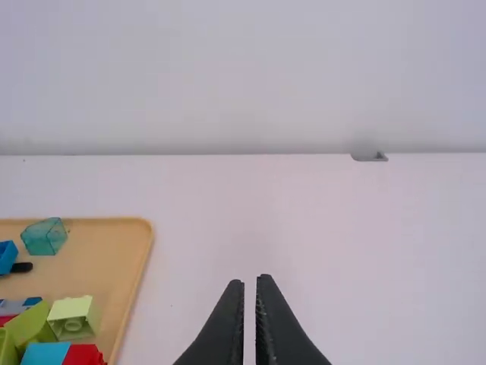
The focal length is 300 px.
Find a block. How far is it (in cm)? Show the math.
Position in the image: (44, 237)
Endpoints: (38, 222), (53, 254)
Size in pixels = √((53 - 38)² + (254 - 222)²) = 35 px
Real size ≈ 4.2 cm
Depth = focal length × real size / size in pixels = 300 × 4.2 / 35 = 36.0 cm
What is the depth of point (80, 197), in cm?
44.0
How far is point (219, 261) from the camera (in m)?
0.34
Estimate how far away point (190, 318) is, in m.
0.28
